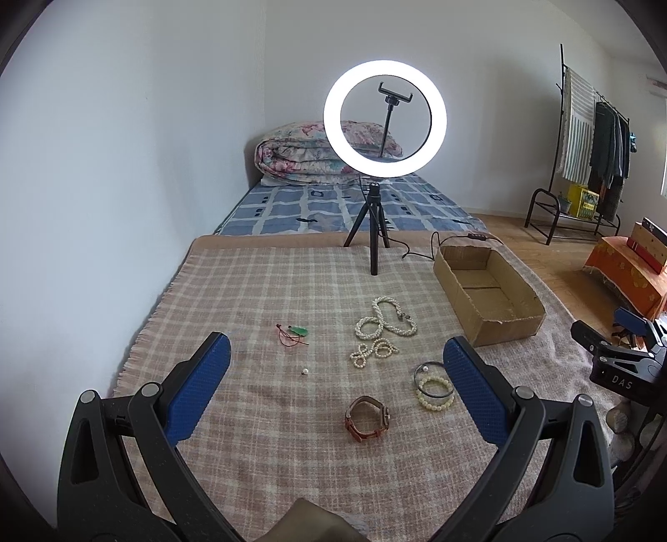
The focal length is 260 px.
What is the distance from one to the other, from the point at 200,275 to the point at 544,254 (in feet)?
6.43

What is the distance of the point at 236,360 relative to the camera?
1.189ft

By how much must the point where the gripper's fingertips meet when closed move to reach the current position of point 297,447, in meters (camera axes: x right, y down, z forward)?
(-0.045, 0.192, 0.123)

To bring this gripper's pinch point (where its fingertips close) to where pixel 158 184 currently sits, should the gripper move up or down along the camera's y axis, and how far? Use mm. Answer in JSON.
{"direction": "up", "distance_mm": 210}

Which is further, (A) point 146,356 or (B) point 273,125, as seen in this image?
(B) point 273,125

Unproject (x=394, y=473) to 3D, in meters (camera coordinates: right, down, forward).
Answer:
(0.070, 0.249, 0.221)

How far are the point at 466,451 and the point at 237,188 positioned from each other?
117.1 centimetres

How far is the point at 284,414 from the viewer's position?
0.29 m

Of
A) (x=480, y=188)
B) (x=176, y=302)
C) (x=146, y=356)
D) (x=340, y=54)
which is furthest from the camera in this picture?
(x=480, y=188)

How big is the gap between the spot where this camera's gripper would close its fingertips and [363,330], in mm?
314

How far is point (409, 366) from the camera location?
0.36 m

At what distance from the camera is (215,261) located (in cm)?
60.1

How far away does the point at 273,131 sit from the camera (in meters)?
1.13

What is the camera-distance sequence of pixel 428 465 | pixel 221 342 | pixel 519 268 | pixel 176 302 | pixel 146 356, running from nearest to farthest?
pixel 221 342, pixel 428 465, pixel 146 356, pixel 176 302, pixel 519 268

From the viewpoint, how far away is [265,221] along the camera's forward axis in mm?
868

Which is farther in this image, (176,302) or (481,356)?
(176,302)

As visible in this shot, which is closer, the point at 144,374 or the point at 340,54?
the point at 144,374

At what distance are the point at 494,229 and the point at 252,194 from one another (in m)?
1.67

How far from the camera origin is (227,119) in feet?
2.76

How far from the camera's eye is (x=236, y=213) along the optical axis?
37.44 inches

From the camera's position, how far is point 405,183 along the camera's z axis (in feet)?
4.58

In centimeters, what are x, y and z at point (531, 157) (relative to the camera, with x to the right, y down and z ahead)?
(171.8, -92.3, 161.2)

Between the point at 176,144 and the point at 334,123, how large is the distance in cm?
40.2

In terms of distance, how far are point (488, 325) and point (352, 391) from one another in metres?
0.24

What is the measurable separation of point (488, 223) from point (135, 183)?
6.989 ft

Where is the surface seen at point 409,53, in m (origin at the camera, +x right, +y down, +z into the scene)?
(0.506, -1.417, 1.258)

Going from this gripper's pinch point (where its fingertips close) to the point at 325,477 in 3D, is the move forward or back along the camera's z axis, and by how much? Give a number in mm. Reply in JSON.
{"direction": "forward", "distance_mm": 91}
